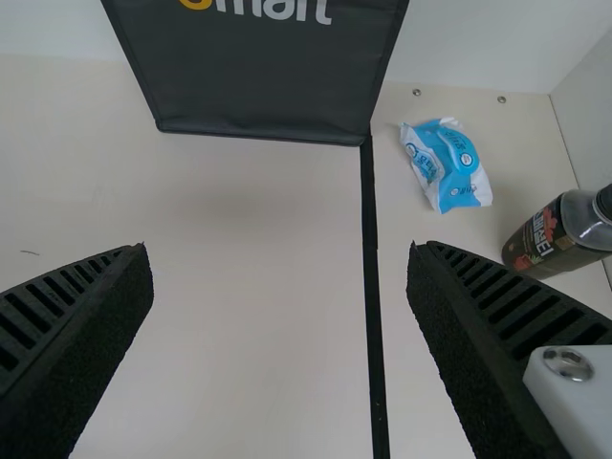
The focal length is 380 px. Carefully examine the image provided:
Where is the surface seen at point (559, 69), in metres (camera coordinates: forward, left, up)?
(0.565, -0.385, 0.243)

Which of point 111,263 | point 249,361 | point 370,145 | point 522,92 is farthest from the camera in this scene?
point 522,92

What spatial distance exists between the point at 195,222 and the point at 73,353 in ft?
1.340

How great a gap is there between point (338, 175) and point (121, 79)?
358mm

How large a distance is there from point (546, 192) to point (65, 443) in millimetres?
607

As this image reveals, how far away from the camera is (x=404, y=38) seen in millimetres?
533

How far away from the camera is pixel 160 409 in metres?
0.379

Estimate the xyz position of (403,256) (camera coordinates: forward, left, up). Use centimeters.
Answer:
(47.1, -12.1, -3.5)

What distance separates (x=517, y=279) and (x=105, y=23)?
0.622m

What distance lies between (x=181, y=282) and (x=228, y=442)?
0.177 meters

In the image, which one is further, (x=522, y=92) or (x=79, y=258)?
(x=522, y=92)

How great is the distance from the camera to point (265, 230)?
471 mm

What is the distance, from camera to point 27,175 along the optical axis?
0.482 m

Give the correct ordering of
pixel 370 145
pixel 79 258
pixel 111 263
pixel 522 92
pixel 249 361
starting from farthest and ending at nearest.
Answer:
1. pixel 522 92
2. pixel 370 145
3. pixel 79 258
4. pixel 249 361
5. pixel 111 263

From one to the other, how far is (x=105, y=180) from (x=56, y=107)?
0.151 m

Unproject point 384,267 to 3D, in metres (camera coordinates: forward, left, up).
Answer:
(0.463, -0.096, -0.047)

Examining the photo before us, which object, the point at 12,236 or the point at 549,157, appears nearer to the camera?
the point at 12,236

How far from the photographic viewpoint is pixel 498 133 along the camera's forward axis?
56.9 cm

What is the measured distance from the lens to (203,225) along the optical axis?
0.469 m

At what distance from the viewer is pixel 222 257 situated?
17.82 inches

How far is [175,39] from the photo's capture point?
15.63 inches

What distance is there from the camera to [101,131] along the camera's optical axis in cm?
51.8

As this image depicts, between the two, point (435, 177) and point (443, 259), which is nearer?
point (443, 259)
